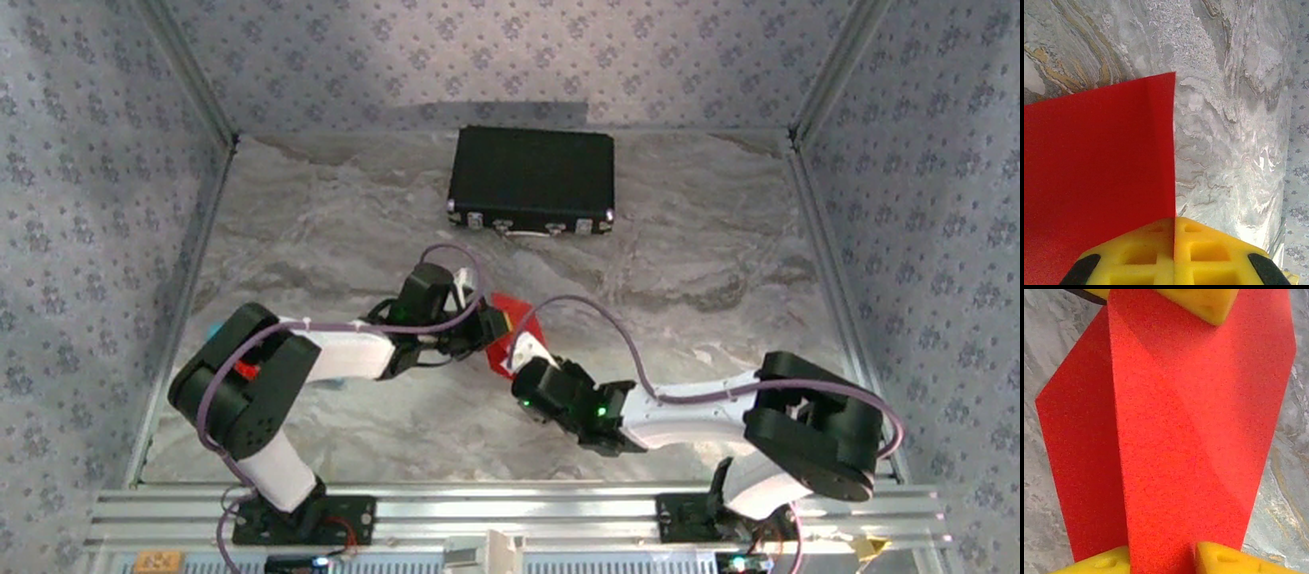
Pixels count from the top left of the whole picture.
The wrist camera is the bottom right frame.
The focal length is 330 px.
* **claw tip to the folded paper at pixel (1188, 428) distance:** 0.038 meters
